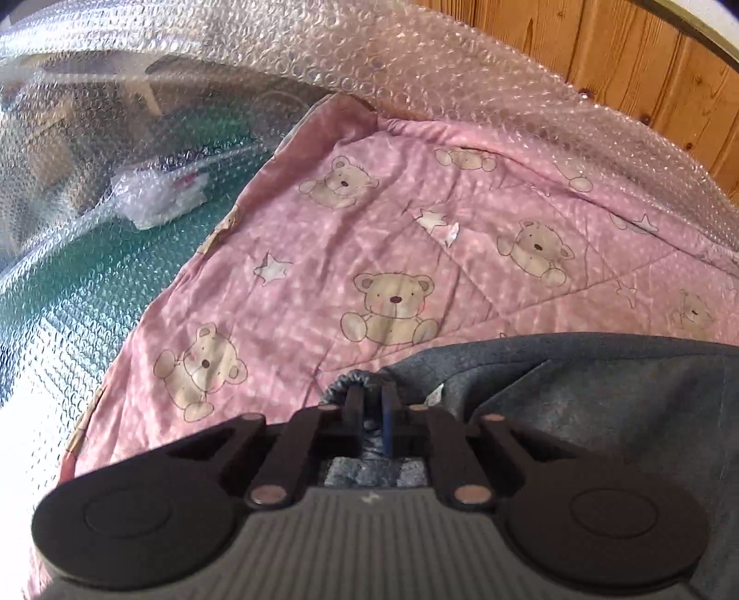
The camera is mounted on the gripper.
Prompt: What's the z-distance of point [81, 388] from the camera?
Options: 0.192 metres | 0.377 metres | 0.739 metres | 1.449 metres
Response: 0.192 metres

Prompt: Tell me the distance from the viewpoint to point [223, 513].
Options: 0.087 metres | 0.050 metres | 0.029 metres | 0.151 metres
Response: 0.050 metres

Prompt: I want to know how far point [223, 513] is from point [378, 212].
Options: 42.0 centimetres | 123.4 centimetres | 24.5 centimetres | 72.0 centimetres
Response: 24.5 centimetres

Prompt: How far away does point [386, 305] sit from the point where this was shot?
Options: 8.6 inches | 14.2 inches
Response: 8.6 inches

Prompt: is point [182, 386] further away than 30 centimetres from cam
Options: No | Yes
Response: No

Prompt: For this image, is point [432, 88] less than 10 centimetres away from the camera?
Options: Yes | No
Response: No

